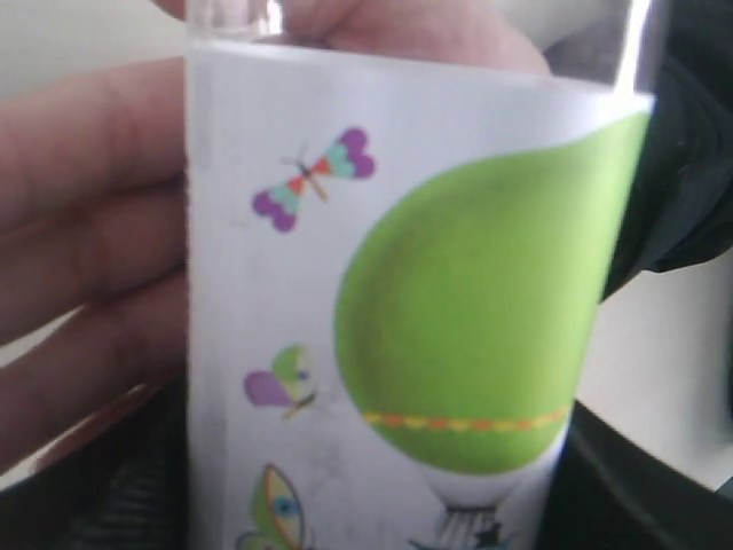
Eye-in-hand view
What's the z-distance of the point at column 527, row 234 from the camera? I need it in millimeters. About 73 millimeters
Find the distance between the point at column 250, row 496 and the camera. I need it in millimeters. About 84 millimeters
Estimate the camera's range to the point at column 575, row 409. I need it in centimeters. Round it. About 9 centimeters
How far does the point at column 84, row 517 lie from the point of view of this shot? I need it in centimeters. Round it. About 6 centimeters
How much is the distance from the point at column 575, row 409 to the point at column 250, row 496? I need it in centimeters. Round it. About 5 centimeters
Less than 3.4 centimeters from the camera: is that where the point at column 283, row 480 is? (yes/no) No
